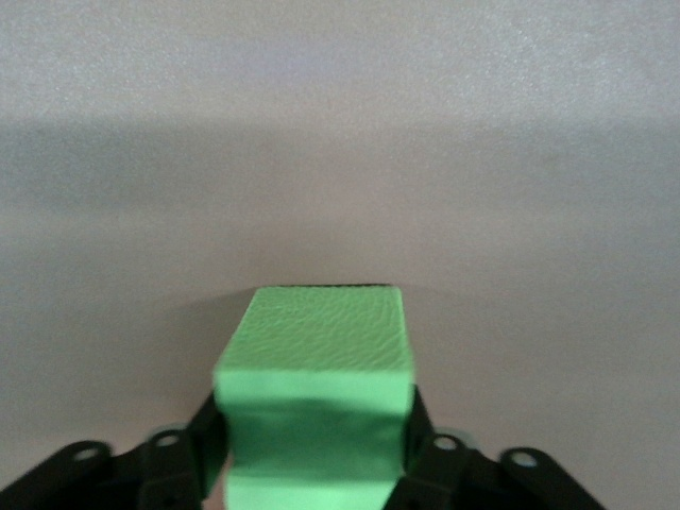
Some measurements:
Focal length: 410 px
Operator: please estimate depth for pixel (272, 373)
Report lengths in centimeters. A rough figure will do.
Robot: about 12 cm
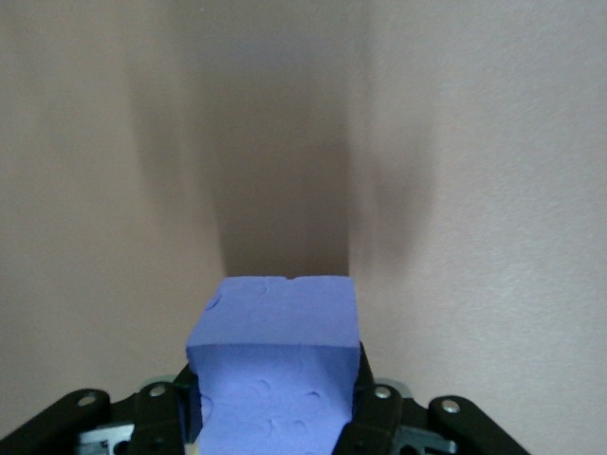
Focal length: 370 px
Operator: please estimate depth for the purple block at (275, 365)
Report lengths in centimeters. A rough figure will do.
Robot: about 12 cm
